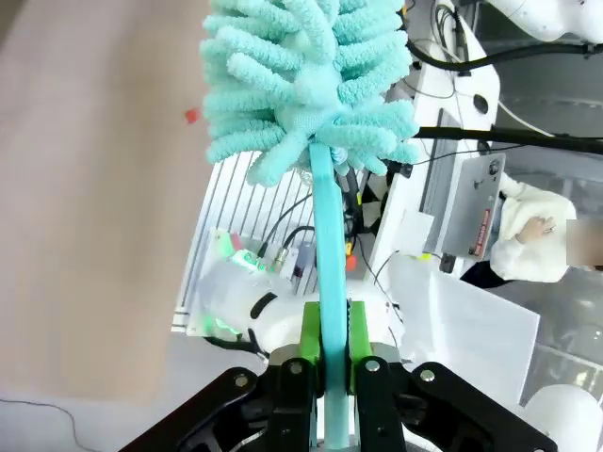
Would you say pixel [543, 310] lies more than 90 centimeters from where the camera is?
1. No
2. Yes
2.
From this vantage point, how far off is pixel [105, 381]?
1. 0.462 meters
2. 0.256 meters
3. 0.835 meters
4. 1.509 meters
1.
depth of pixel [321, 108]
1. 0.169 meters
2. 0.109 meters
2.
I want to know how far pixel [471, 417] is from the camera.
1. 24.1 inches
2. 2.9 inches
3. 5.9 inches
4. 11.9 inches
2.
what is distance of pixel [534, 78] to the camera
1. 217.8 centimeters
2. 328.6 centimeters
1.
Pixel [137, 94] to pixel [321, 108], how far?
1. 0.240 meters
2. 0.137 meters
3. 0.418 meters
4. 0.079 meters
3.
